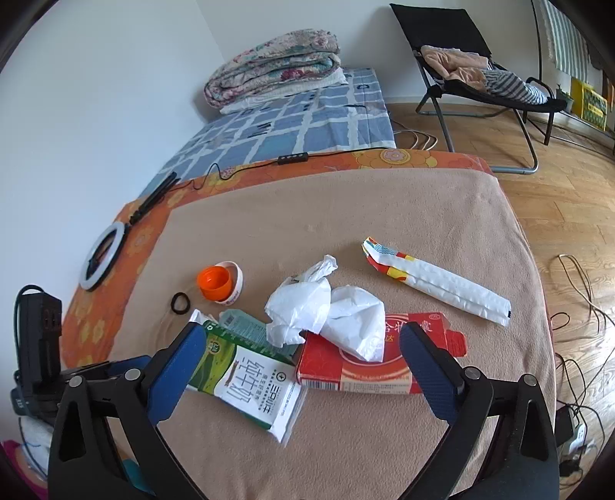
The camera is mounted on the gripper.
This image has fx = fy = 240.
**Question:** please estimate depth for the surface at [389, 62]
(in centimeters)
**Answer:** Its depth is about 104.6 cm.

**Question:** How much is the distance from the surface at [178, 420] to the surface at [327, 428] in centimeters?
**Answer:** They're about 18.6 cm apart.

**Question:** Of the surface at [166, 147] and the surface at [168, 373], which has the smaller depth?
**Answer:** That's the surface at [168, 373].

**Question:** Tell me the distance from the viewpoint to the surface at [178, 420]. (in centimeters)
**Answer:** About 21.3 cm from the camera.

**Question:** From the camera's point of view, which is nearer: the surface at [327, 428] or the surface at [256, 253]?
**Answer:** The surface at [327, 428] is closer.

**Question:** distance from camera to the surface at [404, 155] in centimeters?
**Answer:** Close to 40.7 cm.

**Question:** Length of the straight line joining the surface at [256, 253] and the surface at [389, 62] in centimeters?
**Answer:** approx 154.0 cm

